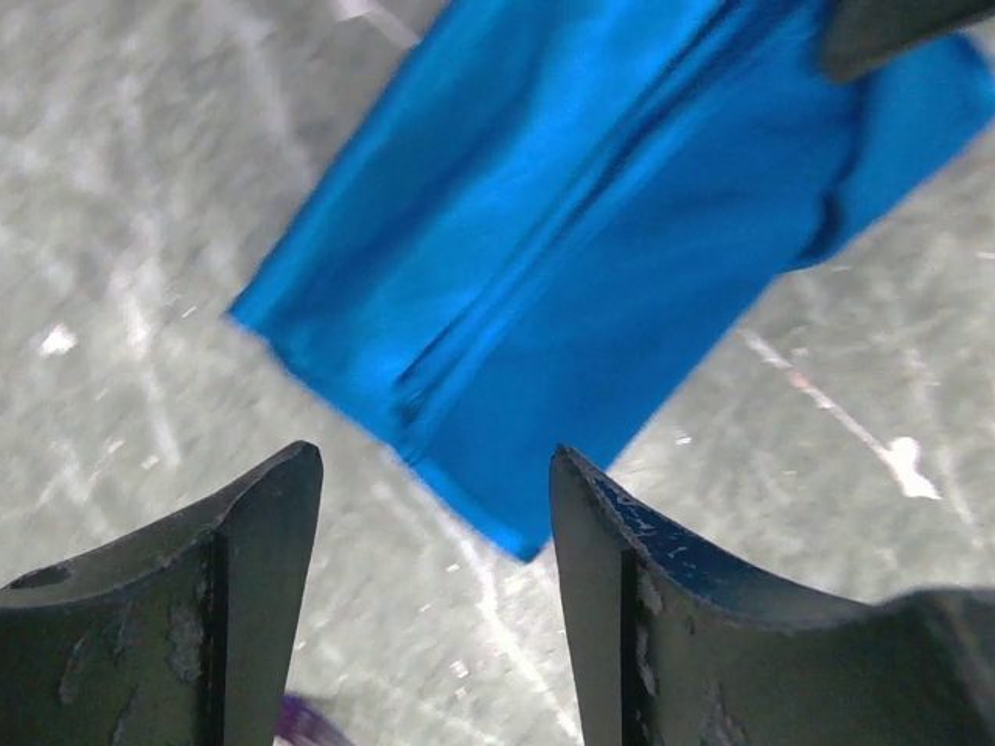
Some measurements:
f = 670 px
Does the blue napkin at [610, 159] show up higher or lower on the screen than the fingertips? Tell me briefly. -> The blue napkin at [610, 159] is higher in the camera image.
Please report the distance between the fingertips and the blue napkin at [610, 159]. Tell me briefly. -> Something like 15.6 centimetres.
